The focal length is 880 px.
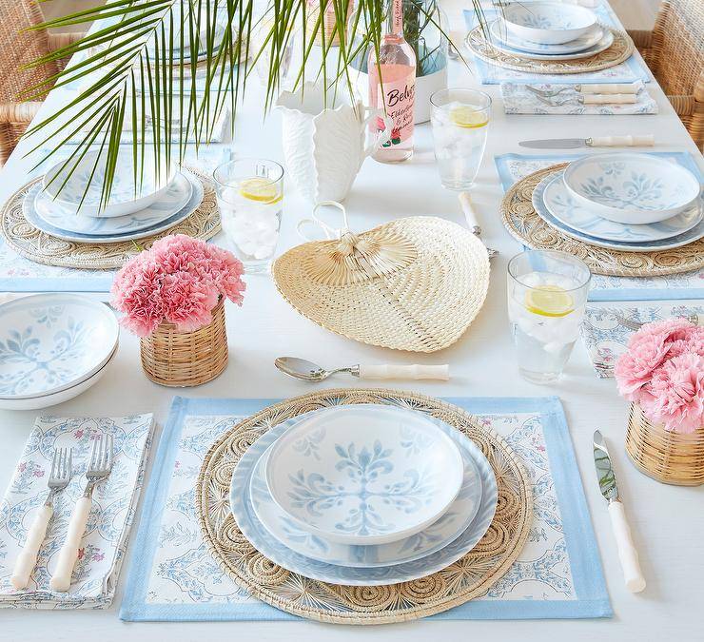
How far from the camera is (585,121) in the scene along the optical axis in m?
1.58

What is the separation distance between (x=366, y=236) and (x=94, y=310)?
389mm

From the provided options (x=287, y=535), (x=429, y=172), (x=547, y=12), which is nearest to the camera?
(x=287, y=535)

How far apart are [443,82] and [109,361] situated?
0.86 m

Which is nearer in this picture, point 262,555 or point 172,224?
point 262,555

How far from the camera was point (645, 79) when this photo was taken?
1705 mm

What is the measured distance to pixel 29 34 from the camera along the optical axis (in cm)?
204

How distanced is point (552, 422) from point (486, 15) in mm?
1272

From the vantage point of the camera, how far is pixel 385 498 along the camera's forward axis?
2.68 ft

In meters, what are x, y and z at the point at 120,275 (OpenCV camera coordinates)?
(-0.25, -0.05, 0.94)

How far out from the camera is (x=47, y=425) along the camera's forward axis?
3.05 ft

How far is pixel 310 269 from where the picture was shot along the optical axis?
1.17m

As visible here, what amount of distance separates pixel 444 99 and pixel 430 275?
35cm

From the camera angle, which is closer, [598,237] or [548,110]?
[598,237]

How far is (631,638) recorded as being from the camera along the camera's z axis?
714 millimetres

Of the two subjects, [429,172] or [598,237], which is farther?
[429,172]

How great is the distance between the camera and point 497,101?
1634 millimetres

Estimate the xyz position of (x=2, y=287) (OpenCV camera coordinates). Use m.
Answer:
(-0.46, -0.04, 1.16)

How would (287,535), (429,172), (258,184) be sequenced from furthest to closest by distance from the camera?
(429,172) > (258,184) > (287,535)

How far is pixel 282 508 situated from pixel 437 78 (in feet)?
3.30

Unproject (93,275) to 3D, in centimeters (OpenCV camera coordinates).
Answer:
(-35, -6, 118)

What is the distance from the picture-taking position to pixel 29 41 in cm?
205

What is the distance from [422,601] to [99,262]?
68cm
